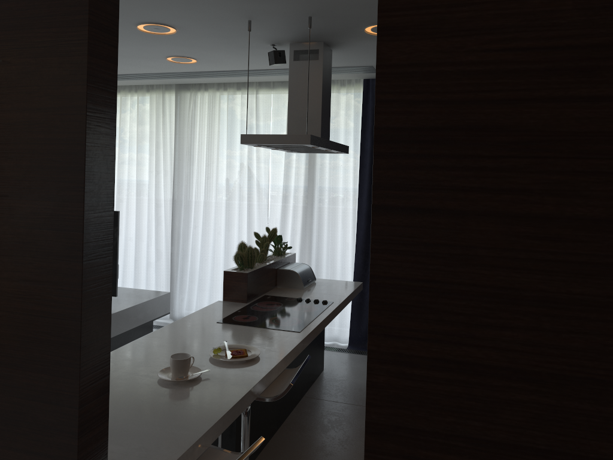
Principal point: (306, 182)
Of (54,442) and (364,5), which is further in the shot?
(364,5)

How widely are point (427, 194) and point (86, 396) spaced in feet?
2.97

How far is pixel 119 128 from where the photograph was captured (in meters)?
5.85

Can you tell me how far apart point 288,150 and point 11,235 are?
2684 millimetres

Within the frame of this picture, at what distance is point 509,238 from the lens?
0.93m

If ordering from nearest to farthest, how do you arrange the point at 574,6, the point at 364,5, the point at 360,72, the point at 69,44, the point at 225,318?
the point at 574,6
the point at 69,44
the point at 364,5
the point at 225,318
the point at 360,72

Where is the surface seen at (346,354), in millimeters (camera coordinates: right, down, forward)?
(365, 1571, 4848)

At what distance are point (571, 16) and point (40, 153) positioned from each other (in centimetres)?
114

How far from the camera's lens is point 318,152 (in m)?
4.06

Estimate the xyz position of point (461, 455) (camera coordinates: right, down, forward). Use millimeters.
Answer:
(280, 494, 958)

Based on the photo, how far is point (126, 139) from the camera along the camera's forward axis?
589cm

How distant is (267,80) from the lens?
5.21 metres

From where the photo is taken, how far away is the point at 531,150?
3.03 ft

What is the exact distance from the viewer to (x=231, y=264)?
5.48m

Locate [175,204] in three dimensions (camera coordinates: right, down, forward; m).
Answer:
(-1.40, 0.23, 5.65)

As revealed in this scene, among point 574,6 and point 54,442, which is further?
point 54,442

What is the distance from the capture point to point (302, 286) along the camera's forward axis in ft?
13.1

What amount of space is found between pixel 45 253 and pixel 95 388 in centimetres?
34

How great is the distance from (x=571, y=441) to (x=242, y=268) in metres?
2.85

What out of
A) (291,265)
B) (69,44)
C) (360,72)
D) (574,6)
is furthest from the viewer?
(360,72)

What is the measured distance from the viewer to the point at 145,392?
205 centimetres

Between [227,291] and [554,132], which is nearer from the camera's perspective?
[554,132]

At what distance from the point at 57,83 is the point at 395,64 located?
0.78m
